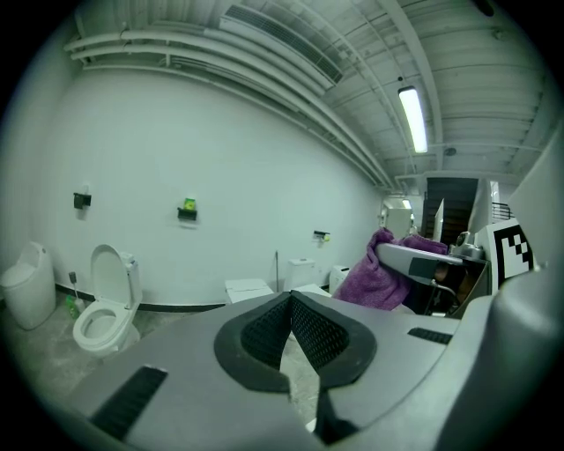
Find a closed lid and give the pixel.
(x=248, y=286)
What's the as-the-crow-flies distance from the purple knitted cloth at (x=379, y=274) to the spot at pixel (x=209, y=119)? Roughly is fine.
173 cm.
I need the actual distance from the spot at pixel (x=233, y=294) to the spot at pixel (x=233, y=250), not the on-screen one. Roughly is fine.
53 cm.
